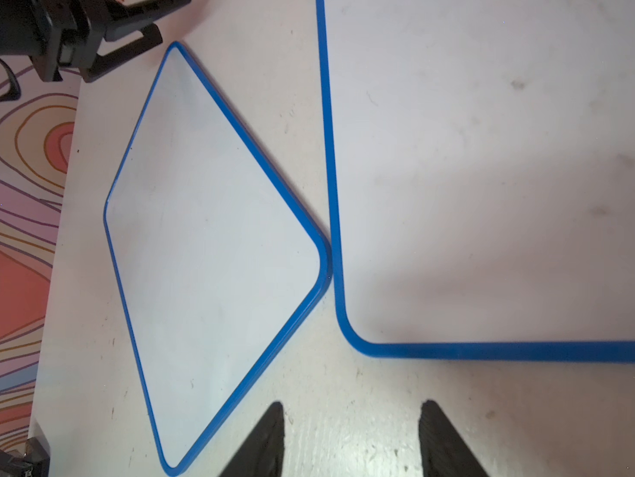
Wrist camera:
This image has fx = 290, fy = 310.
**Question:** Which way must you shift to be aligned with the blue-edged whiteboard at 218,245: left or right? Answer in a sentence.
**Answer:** For alignment with the blue-edged whiteboard at 218,245, the direction of travel is left.

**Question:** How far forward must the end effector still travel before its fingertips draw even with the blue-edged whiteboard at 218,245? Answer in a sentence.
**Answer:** Ignoring sideways offset, the blue-edged whiteboard at 218,245 is ahead of the fingertips along the gripper's axis by 132 mm.

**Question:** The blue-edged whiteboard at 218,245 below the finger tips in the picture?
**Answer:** No.

